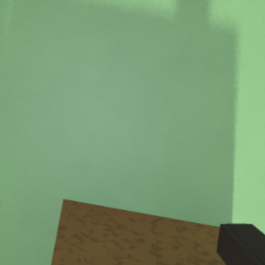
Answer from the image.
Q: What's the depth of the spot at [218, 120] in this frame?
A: In this image, the depth of the spot at [218, 120] is roughly 157 mm.
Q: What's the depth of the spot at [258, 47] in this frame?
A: In this image, the depth of the spot at [258, 47] is roughly 153 mm.
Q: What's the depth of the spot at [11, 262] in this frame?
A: In this image, the depth of the spot at [11, 262] is roughly 159 mm.
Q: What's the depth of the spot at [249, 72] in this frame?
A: In this image, the depth of the spot at [249, 72] is roughly 154 mm.
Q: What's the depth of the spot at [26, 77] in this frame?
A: In this image, the depth of the spot at [26, 77] is roughly 142 mm.
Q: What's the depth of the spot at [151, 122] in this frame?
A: In this image, the depth of the spot at [151, 122] is roughly 153 mm.
